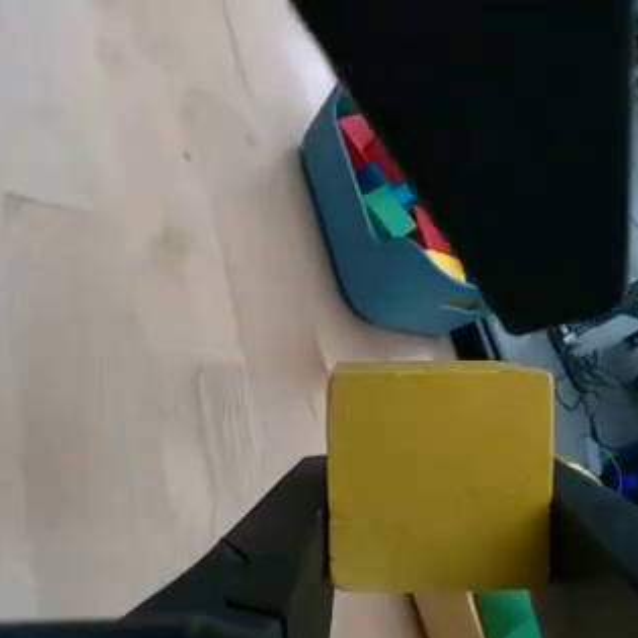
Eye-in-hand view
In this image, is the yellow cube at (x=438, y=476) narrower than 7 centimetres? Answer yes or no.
yes
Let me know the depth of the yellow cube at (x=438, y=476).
88 millimetres
